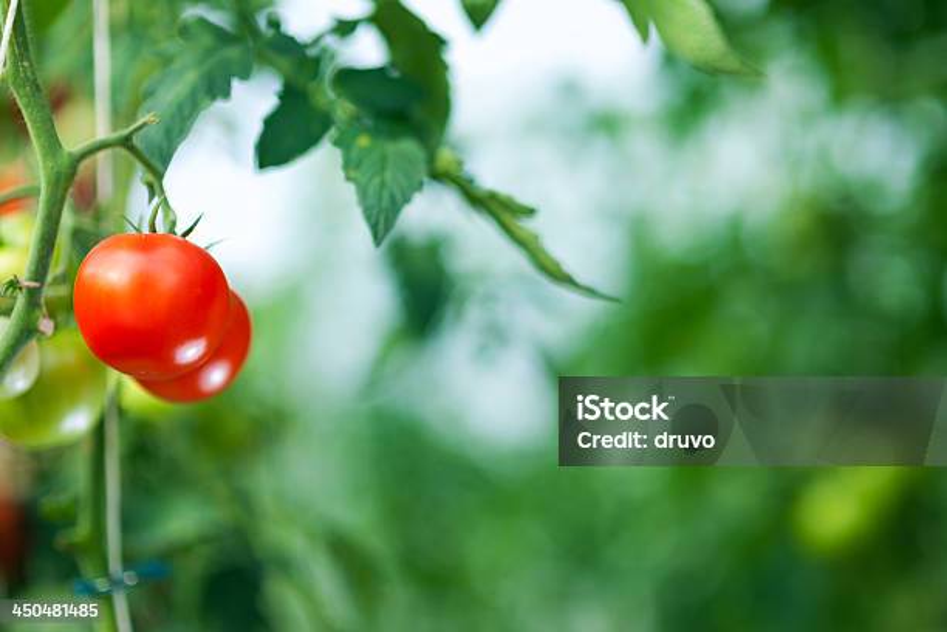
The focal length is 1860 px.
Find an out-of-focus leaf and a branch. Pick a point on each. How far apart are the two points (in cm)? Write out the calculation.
Out-of-focus leaf: pixel (511, 225), depth ~ 84.0 cm
Branch: pixel (113, 140), depth ~ 73.7 cm
Offset in the image plane ~ 16.2 cm
Depth offset = 84.0 - 73.7 = 10.3 cm
Distance = sqrt(offset in the image plane**2 + depth offset**2) = sqrt(16.2**2 + 10.3**2) = 19.2 cm
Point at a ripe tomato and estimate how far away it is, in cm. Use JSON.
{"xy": [150, 304], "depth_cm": 72.4}
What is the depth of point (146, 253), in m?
0.730
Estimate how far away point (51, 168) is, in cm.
71.8
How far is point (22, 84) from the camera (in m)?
0.719
